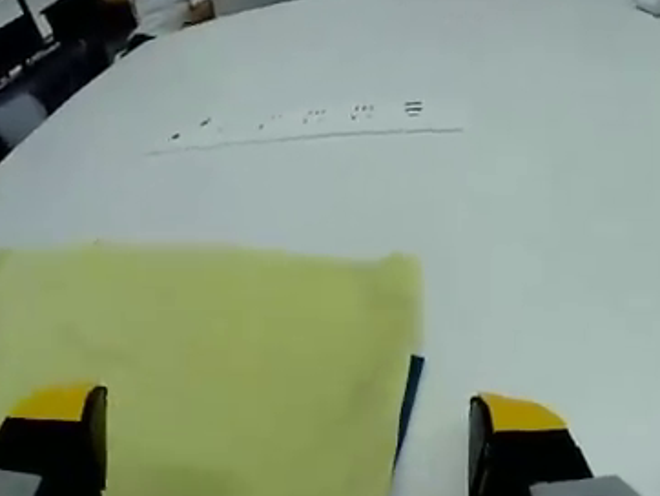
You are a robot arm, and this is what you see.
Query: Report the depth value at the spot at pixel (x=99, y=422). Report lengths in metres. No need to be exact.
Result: Approx. 0.09 meters.
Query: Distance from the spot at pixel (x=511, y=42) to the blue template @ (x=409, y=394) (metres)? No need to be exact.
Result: Approx. 0.41 meters.
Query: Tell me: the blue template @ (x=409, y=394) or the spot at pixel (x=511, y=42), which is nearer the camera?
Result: The blue template @ (x=409, y=394).
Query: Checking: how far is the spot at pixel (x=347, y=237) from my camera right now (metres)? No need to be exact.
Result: Approx. 0.21 meters.
